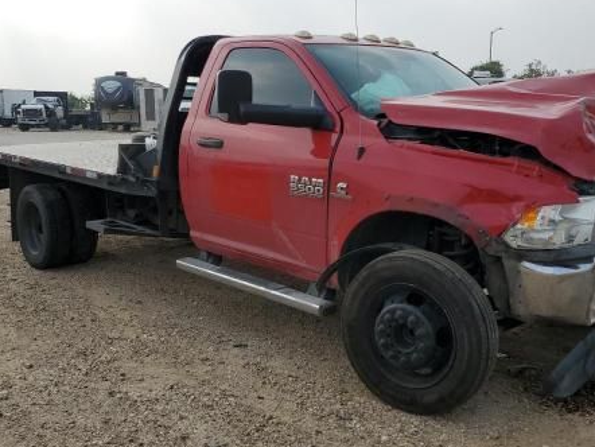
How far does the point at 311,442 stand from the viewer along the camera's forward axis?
318cm

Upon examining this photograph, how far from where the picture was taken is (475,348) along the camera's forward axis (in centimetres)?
309

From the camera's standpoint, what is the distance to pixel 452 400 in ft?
10.6

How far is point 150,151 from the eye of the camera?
18.2ft

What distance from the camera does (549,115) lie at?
9.89ft

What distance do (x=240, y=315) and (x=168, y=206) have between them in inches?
39.8

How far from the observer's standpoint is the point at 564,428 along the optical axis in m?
3.24

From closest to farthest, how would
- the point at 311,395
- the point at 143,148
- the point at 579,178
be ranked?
1. the point at 579,178
2. the point at 311,395
3. the point at 143,148

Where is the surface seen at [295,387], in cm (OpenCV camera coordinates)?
(-1, 93, 379)

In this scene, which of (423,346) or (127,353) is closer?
(423,346)

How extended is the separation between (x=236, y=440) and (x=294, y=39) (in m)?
2.47

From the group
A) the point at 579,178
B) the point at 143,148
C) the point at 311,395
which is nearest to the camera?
the point at 579,178

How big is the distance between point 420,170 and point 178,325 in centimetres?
231

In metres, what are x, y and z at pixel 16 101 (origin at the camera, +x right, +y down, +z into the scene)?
(-22.87, -9.96, 55.96)

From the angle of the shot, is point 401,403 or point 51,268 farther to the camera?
point 51,268

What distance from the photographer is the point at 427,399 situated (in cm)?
330

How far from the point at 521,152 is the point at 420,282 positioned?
0.79 m

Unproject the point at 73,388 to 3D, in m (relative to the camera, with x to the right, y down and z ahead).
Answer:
(-1.23, 0.91, 3.77)

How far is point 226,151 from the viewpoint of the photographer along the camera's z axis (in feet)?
14.6

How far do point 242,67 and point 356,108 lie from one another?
1.15 metres

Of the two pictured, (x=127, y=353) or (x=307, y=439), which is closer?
(x=307, y=439)

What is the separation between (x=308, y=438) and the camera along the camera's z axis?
3.22 meters

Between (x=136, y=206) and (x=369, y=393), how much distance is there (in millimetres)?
3001
